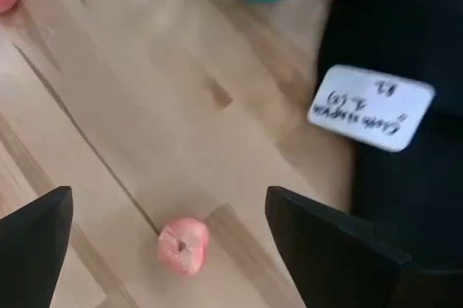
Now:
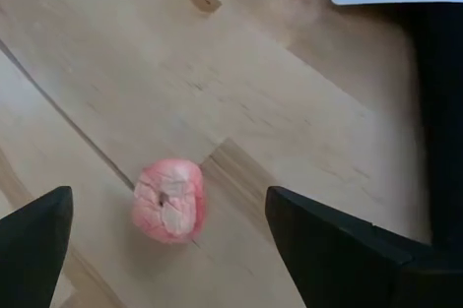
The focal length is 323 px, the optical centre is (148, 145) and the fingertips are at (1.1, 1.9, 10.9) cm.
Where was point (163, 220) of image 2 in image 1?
[181, 261]
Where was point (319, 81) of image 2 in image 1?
[293, 174]
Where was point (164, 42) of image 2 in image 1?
[187, 122]
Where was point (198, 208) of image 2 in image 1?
[204, 255]
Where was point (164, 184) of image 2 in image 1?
[183, 236]
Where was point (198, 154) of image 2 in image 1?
[204, 212]
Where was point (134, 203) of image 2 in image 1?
[159, 245]
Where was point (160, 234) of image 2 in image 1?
[177, 270]
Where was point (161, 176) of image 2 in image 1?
[181, 230]
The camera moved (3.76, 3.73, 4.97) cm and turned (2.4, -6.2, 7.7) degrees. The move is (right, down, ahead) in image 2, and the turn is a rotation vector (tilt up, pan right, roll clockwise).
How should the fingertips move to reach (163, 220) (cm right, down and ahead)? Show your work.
In image 1: (181, 261)
Lens distortion: small
Without the rotation = (181, 261) rotated by (-2.4, 6.2, -7.7) degrees = (234, 271)
Shift in x = 234 - 163 = 71 px
Pixels from centre = 234 - 148 = 86 px
Depth = (focal length × move right - pixels from centre × move ahead) / shift = (323 × 3.76 - 86 × 4.97) / 71 = (1214.48 - 427.42) / 71 = 787.06 / 71 = 11.1 cm
Right of the camera = (x - centre x) × depth / focal length = (163 - 148) × 11.1 / 323 = 0.5 cm
Down from the camera = (y - centre y) × depth / focal length = (220 - 145) × 11.1 / 323 = 2.6 cm
Offset = (right, down, depth) - fingertips = (0.5, 2.6, 11.1) - (1.1, 1.9, 10.9) = (-0.6, 0.7, 0.2) cm
Between the fingers? yes
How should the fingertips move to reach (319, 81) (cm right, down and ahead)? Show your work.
In image 1: (293, 174)
Lens distortion: small
Without the rotation = (293, 174) rotated by (-2.4, 6.2, -7.7) degrees = (342, 166)
Shift in y = 166 - 81 = 85 px
Pixels from centre = 166 - 145 = 21 px
Depth = (focal length × move down - pixels from centre × move ahead) / shift = (323 × 3.73 - 21 × 4.97) / 85 = (1204.79 - 104.37) / 85 = 1100.42 / 85 = 12.9 cm
Right of the camera = (x - centre x) × depth / focal length = (319 - 148) × 12.9 / 323 = 6.8 cm
Down from the camera = (y - centre y) × depth / focal length = (81 - 145) × 12.9 / 323 = -2.6 cm
Offset = (right, down, depth) - fingertips = (6.8, -2.6, 12.9) - (1.1, 1.9, 10.9) = (5.7, -4.5, 2.0) cm
Between the fingers? no
